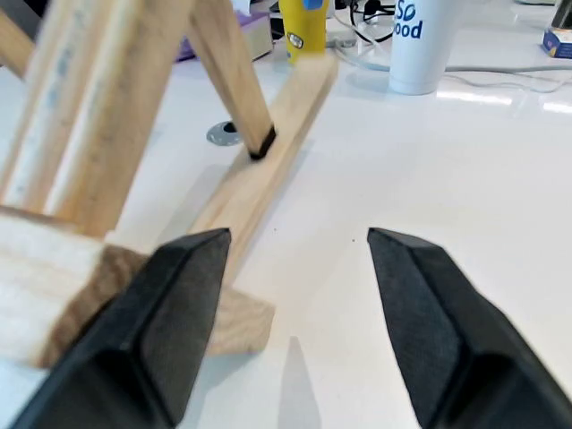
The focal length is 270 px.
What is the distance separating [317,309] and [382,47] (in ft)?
1.742

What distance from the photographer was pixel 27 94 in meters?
0.102

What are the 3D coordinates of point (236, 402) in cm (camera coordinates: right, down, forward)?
(-2.7, 10.2, 14.3)

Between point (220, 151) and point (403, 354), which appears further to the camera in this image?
point (220, 151)

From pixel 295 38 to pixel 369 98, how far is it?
17.9 cm

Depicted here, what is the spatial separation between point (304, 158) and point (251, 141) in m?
0.093

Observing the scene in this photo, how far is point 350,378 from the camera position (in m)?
0.146

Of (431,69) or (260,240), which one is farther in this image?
(431,69)

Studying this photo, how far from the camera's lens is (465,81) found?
39.2 cm

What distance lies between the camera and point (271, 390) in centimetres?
14.6

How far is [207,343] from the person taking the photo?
0.269ft

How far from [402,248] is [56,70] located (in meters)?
0.133

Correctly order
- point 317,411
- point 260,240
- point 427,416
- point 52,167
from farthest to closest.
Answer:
point 260,240 → point 317,411 → point 52,167 → point 427,416

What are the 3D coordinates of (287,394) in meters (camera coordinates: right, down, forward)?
(0.001, 0.098, 0.143)

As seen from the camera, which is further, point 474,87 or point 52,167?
point 474,87

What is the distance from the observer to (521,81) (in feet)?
1.239

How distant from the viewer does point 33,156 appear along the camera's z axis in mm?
95

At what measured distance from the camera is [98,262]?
0.068m

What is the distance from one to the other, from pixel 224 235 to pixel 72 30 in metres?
0.094

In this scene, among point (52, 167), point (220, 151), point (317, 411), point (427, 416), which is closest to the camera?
point (427, 416)

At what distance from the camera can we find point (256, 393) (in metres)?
0.145

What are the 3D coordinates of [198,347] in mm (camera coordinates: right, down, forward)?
(-24, 37, 75)

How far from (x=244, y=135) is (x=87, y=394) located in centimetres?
19.0
